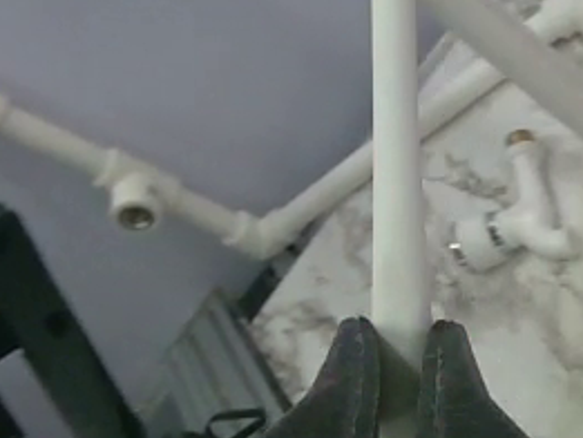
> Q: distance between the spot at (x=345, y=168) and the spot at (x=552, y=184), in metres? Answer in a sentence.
From the spot at (x=345, y=168) to the spot at (x=552, y=184) it is 0.209 metres.
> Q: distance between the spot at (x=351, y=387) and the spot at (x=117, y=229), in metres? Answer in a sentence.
From the spot at (x=351, y=387) to the spot at (x=117, y=229) it is 0.705 metres.
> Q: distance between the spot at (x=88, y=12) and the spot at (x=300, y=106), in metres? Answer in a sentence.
From the spot at (x=88, y=12) to the spot at (x=300, y=106) it is 0.195 metres.
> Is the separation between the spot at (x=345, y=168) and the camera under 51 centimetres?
no
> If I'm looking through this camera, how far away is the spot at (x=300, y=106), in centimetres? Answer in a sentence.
The z-distance from the camera to the spot at (x=300, y=106) is 79.5 centimetres.
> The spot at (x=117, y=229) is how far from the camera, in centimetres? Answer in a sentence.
The camera sees the spot at (x=117, y=229) at a depth of 79.8 centimetres.
